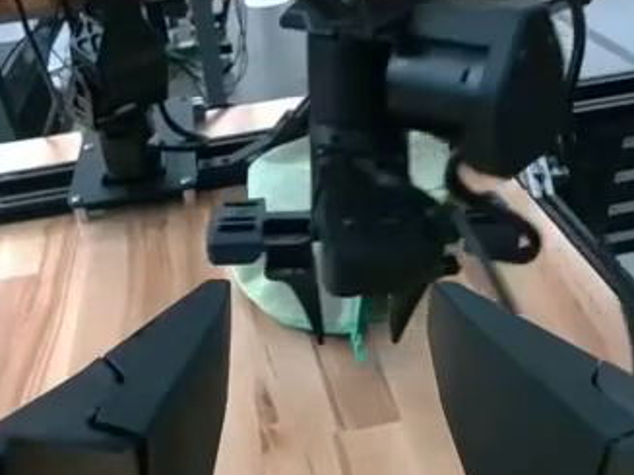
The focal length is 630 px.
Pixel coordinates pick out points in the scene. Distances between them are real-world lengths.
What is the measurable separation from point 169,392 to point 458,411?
0.047m

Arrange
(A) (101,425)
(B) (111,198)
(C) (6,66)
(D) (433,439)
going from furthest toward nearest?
(C) (6,66)
(B) (111,198)
(D) (433,439)
(A) (101,425)

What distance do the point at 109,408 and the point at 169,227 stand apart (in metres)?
0.554

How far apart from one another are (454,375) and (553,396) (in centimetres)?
2.7

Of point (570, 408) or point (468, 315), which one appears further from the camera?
point (468, 315)

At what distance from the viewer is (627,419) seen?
6.4cm

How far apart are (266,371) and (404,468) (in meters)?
0.118

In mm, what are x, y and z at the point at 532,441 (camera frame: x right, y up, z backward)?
(25, -23, -75)

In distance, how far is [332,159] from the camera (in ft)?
1.095

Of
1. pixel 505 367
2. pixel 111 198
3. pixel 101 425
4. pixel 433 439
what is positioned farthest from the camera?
pixel 111 198

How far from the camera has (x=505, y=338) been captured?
0.276 feet

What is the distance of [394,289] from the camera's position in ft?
1.184

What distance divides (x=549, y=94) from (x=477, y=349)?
8.77 inches

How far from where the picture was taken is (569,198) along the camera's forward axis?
0.717m

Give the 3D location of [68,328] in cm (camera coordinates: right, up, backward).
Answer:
(-20.1, -7.3, -50.0)

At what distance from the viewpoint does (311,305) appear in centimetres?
44.3

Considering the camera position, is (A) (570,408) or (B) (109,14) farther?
(B) (109,14)

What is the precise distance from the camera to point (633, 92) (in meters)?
0.699

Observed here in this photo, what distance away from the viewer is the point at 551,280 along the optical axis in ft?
1.645

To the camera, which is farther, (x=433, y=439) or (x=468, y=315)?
(x=433, y=439)

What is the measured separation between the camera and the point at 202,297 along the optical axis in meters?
0.095

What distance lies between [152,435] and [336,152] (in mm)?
281

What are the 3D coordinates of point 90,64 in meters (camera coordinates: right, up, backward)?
(-0.207, 0.157, -0.552)
